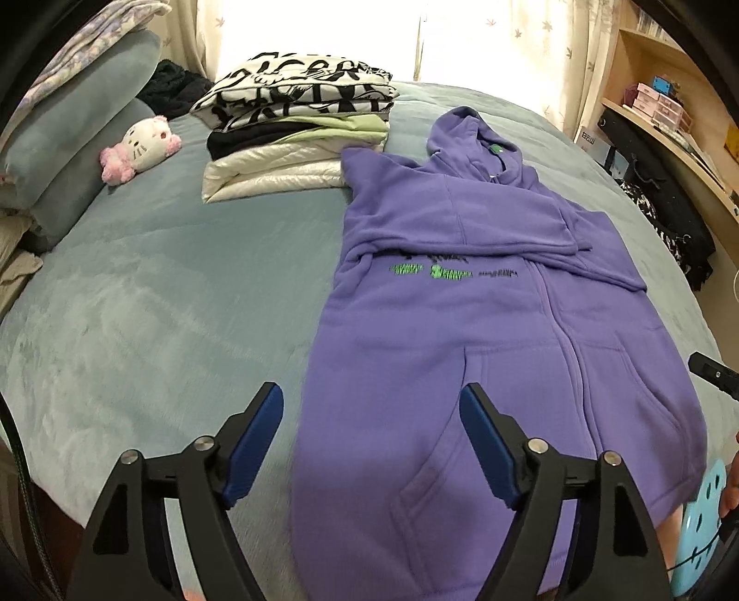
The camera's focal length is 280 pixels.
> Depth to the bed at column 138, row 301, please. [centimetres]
24.1cm or so.
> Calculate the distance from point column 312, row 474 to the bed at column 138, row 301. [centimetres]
About 26.3cm apart.
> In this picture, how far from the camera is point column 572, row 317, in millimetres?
240mm or so.
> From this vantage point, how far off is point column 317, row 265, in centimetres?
Approximately 27.4cm.
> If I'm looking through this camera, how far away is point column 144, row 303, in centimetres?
It's roughly 24.0cm from the lens.
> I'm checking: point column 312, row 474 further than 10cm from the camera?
yes
